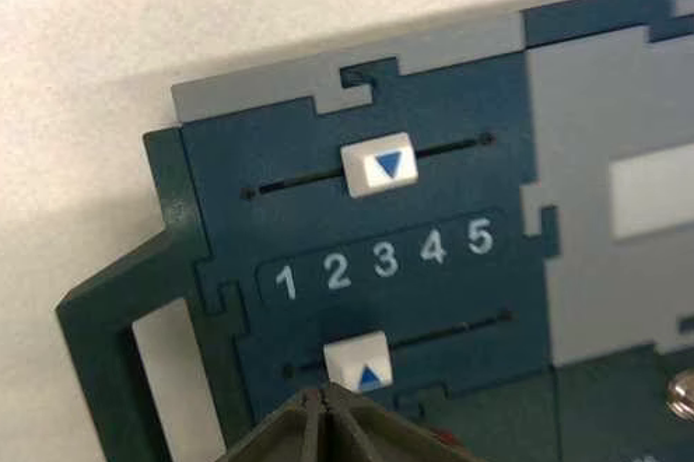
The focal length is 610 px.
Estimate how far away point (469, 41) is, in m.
0.166
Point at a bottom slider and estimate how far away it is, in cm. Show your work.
Position in the image: (358, 363)
Endpoints: (326, 372), (389, 357)
Apparent size = √((389 - 326)² + (372 - 357)²) = 65 px
Physical size ≈ 1.9 cm
Distance = focal length × physical size / apparent size = 610 × 1.9 / 65 = 17.8 cm
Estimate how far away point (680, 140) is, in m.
0.182
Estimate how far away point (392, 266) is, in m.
0.180
